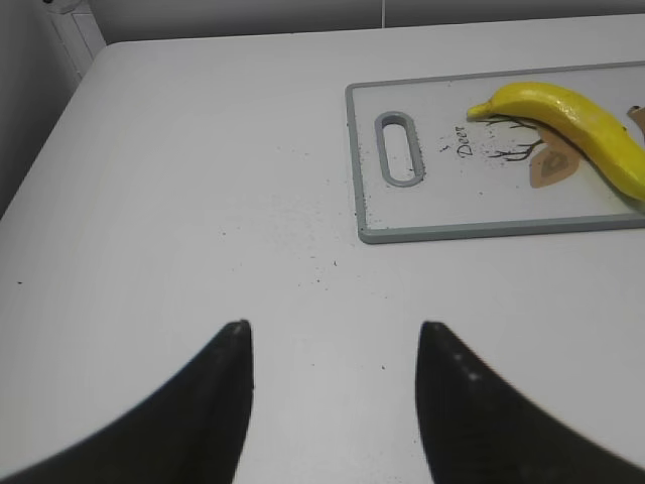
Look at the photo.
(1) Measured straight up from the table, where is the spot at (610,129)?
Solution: Approximately 3.6 centimeters.
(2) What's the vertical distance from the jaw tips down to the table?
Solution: Approximately 22.1 centimeters.
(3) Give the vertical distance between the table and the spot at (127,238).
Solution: Approximately 0.0 centimeters.
